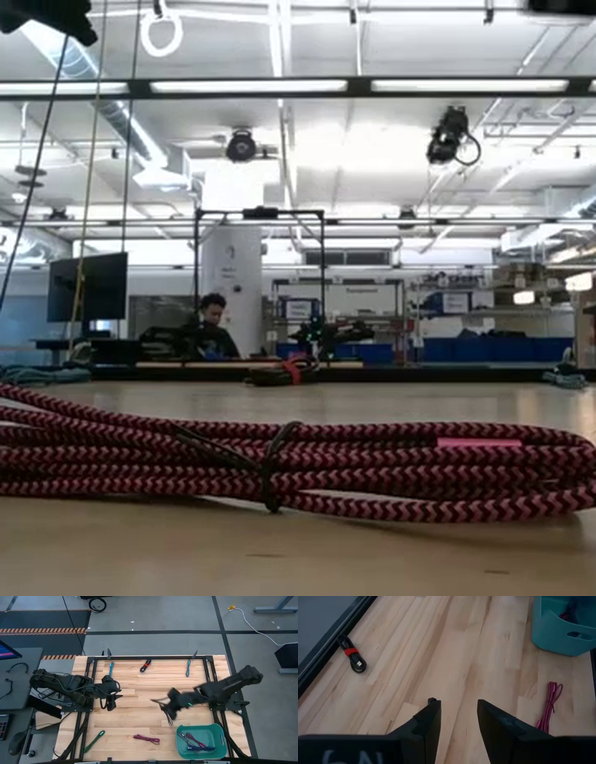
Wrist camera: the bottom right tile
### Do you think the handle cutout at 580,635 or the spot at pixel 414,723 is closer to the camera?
The spot at pixel 414,723.

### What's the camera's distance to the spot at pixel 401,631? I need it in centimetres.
47 cm.

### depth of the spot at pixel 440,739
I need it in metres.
0.34 m.

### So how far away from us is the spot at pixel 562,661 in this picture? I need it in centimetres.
45 cm.

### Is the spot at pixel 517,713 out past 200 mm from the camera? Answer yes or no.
Yes.

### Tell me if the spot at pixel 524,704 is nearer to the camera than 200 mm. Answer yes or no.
No.

